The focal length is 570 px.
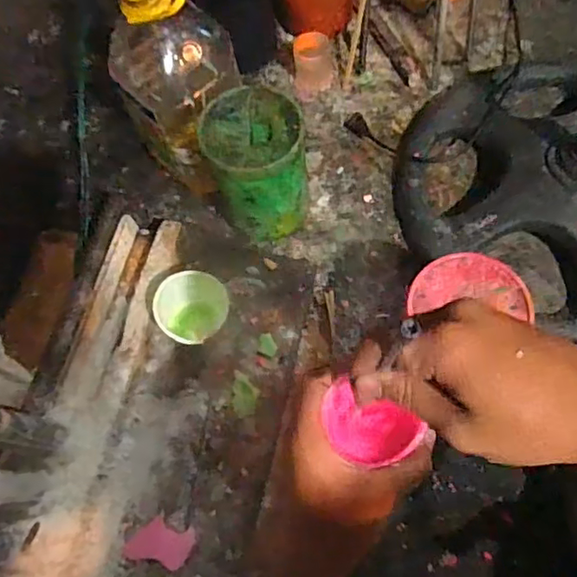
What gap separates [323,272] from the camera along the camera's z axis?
2.770 feet

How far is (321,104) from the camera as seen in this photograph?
3.205ft

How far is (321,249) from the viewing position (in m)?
0.862

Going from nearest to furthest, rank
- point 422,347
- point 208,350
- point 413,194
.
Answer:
point 422,347 < point 208,350 < point 413,194

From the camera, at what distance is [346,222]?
882 mm

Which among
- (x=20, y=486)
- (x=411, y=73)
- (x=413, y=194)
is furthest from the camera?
(x=411, y=73)

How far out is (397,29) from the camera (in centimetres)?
101.6

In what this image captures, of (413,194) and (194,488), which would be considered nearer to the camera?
(194,488)

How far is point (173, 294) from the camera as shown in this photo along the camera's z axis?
0.750 metres

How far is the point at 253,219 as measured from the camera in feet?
2.637

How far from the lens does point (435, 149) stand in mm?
910

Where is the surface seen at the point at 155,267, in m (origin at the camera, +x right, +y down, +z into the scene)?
(-0.182, -0.029, 0.803)

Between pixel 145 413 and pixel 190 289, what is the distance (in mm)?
173

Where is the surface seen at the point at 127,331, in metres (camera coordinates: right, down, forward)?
(-0.211, 0.057, 0.773)

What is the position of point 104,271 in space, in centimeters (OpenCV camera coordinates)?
(-25.4, -2.3, 81.3)

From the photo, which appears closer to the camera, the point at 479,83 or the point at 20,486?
the point at 20,486

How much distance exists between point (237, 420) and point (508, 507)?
14.13 inches

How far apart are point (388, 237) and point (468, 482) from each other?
1.186 ft

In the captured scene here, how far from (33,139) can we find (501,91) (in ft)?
2.647

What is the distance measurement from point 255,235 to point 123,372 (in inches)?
10.43

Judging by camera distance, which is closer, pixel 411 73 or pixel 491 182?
pixel 491 182

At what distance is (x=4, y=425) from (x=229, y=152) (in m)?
0.391

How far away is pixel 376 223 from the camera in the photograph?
0.872m
